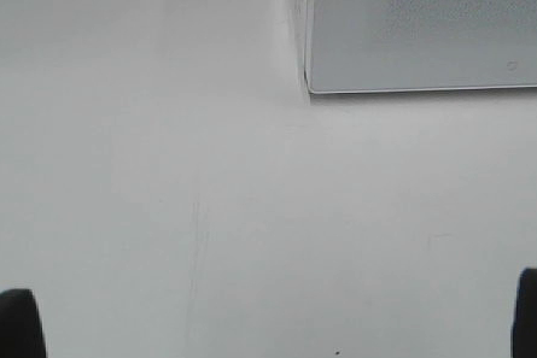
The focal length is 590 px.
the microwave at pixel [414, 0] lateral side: right
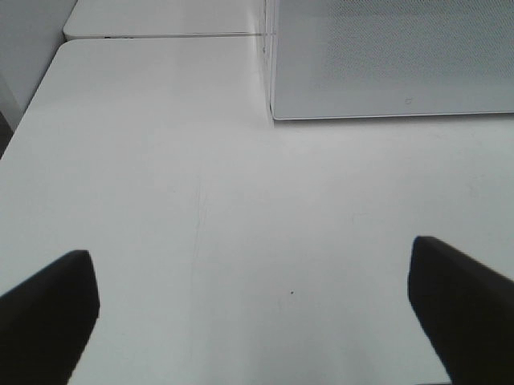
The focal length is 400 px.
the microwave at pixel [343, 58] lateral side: right
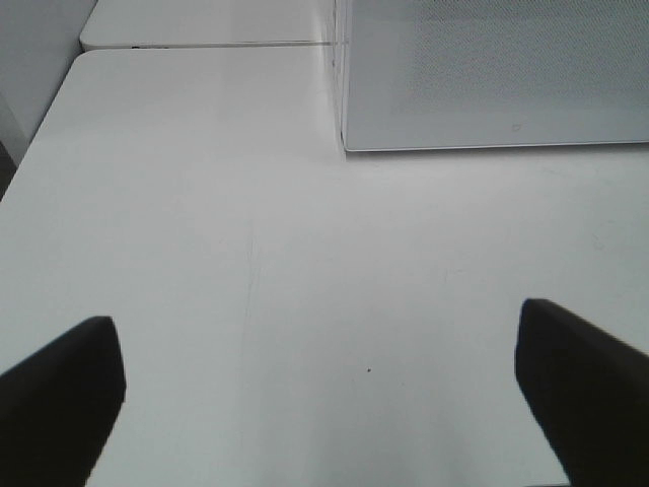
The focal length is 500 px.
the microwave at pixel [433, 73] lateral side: right
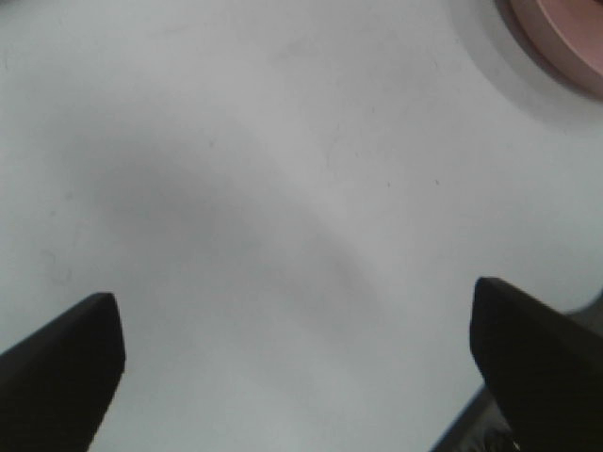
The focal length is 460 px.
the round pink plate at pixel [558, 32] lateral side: right
